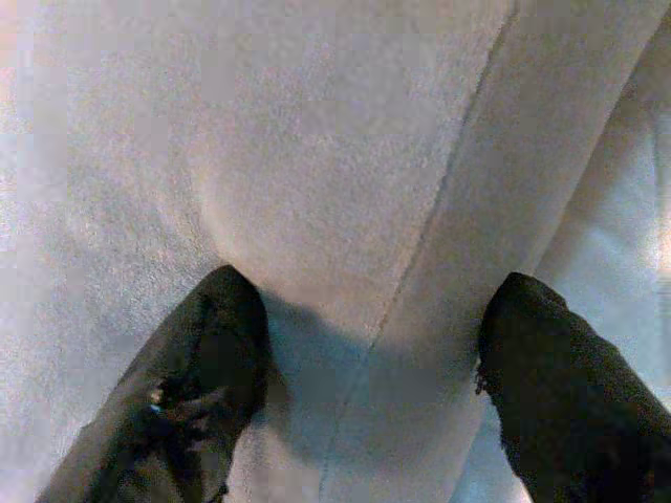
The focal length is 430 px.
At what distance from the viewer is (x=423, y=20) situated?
63mm

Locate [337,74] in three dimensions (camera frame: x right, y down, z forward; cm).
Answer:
(0.0, -2.7, 6.7)

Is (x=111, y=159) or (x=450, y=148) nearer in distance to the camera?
(x=450, y=148)

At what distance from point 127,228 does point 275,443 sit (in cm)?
5.6

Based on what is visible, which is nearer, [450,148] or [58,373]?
[450,148]

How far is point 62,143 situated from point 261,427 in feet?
0.249

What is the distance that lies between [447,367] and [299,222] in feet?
0.143

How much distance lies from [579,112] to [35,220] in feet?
0.390

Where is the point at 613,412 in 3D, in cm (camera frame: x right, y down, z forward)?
(4.0, 2.4, 6.1)

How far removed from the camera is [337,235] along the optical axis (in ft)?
0.237

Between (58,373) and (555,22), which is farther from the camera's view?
(58,373)

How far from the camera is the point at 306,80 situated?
68mm

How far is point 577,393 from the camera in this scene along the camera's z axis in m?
0.066

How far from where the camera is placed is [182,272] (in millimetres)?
89

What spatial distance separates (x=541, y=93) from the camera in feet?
0.227

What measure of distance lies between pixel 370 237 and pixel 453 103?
0.024 m

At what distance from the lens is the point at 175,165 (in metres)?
0.083

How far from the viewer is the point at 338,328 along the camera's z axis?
0.262ft

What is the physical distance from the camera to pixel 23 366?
0.103 meters

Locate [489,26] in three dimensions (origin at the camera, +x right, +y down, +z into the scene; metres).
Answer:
(0.022, -0.032, 0.062)

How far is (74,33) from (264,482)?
0.335 ft
